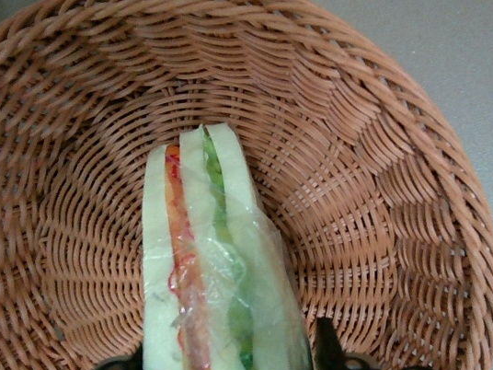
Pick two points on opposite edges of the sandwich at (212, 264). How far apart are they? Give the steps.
Physical size ~ 5.5 cm
Endpoints: (143, 264), (283, 264)
Size in pixels = 283 - 143 = 140 px
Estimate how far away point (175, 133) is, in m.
0.19
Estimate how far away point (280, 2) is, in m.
0.14
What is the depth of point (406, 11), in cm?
18.5
